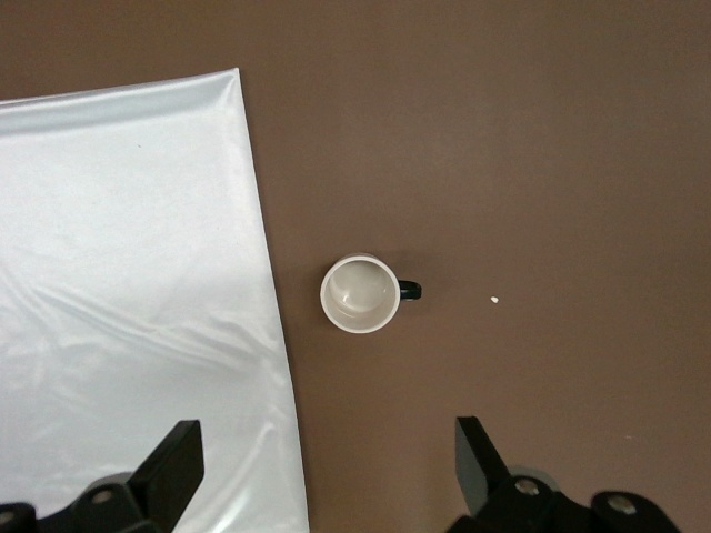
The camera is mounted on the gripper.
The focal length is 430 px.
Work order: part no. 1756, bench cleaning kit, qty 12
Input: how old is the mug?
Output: The photo can't tell me how old the mug is.
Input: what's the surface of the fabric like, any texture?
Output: Shiny and satiny, with soft wrinkles
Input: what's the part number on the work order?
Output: The part number is 1756.
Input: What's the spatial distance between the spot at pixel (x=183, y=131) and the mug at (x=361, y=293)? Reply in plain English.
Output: Estimated: 322 millimetres.
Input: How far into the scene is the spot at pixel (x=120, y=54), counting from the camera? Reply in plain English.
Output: It's about 555 millimetres away.
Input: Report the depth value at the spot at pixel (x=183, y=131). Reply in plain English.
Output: That's 567 millimetres.
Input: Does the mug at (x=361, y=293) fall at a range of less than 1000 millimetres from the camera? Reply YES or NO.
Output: YES
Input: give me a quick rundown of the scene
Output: A pale mug with a black handle sits on a plain brown surface, seen from above. A shiny white cloth covers the left side, and a tiny white speck lies to the right of the mug. Two black gripper fingers poke in at the bottom edge.
